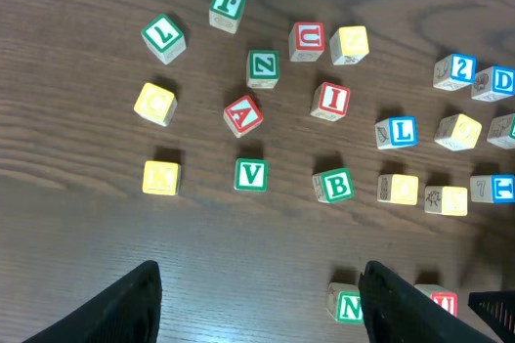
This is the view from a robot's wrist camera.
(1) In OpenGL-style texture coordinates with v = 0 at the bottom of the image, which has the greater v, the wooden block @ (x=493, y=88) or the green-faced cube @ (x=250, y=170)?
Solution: the wooden block
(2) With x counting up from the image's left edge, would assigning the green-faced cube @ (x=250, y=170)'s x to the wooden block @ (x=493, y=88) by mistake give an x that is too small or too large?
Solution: too small
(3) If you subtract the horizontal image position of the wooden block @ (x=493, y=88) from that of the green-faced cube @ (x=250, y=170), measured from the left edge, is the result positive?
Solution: no
